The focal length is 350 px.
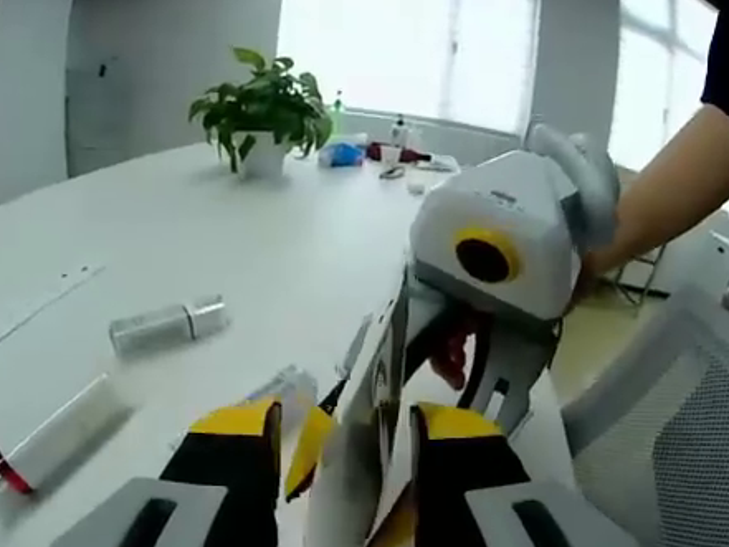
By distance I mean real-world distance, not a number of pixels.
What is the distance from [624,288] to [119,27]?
16.561 feet

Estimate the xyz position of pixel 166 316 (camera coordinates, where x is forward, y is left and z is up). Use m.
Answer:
(0.295, 0.188, -0.044)

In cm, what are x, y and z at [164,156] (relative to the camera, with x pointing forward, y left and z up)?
(110.1, 74.6, 43.0)

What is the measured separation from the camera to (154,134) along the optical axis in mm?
2432

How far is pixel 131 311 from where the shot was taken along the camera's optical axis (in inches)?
13.08

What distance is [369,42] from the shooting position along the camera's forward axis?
199.8cm

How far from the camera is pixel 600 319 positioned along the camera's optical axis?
76.43 inches

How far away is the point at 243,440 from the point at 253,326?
0.284 meters

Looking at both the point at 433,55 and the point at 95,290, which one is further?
the point at 433,55

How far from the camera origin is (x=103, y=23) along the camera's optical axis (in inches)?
77.82

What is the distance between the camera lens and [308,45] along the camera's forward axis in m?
2.054

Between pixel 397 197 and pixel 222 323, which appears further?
pixel 397 197

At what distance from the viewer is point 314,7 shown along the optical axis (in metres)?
1.918

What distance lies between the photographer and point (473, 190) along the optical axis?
0.395ft

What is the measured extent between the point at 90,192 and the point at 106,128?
2.726 meters

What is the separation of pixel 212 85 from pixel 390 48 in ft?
4.508

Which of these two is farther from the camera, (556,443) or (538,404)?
(538,404)

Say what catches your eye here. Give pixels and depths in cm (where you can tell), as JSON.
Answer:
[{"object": "white table", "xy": [57, 248], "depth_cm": 41.7}, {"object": "small silver bottle", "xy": [164, 328], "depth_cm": 28.9}, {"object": "red-capped tube", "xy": [45, 433]}, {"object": "potted plant", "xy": [263, 111], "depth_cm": 76.7}, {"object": "pale tube", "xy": [362, 438]}]
